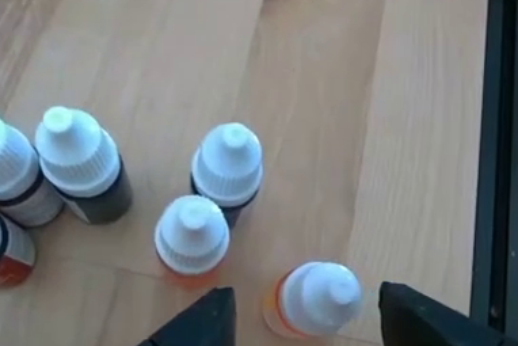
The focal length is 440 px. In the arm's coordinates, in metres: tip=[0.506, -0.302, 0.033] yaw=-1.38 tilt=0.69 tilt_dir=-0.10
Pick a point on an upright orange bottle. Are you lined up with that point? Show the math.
Upright orange bottle: at (311, 300)
Where the gripper would land if lowered vertically: (304, 296)
Gap right in the picture ≈ -0.005 m
Gap up in the picture ≈ -0.003 m
Picture right, in the arm's axes = (cos(yaw), sin(yaw)) = (cos(-1.38), sin(-1.38)) = (0.190, -0.982)
Picture up, in the arm's axes = (-sin(yaw), cos(yaw)) = (0.982, 0.190)
Move = gap right × picture right + gap up × picture up = -0.005 × (0.190, -0.982) + (-0.003) × (0.982, 0.190) = (-0.004, 0.004) m
Goal = tip + move = (0.506, -0.302) + (-0.004, 0.004) = (0.502, -0.298) m
Distance to move = √((-0.004)² + 0.004²) = 0.006 m
Lined up (within 0.02 m)? 0.006 < 0.02, so yes
